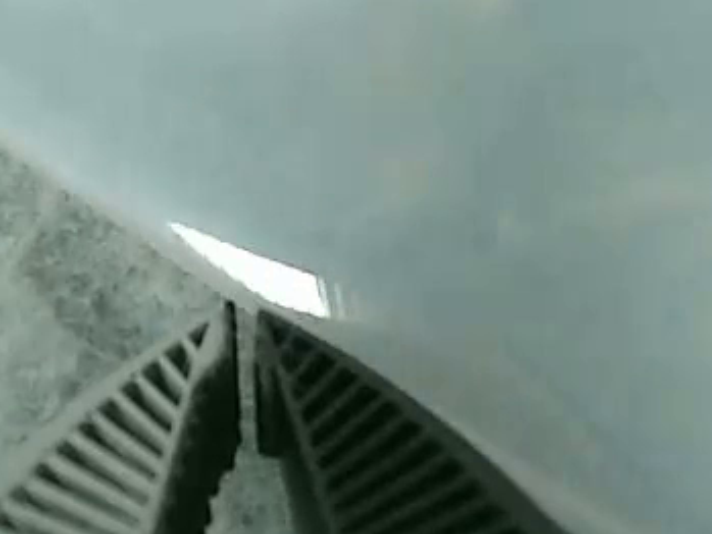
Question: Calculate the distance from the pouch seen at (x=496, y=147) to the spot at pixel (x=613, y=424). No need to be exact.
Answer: 47 mm

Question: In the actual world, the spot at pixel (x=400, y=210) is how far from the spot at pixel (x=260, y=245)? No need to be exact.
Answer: 24 mm

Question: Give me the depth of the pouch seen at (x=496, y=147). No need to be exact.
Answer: 151 mm

